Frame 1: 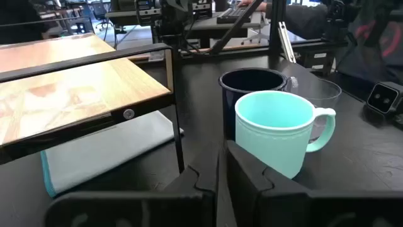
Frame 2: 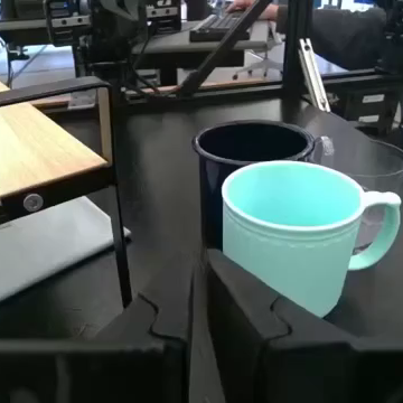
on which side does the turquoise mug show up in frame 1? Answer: right
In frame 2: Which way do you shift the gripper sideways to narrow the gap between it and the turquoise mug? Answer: right
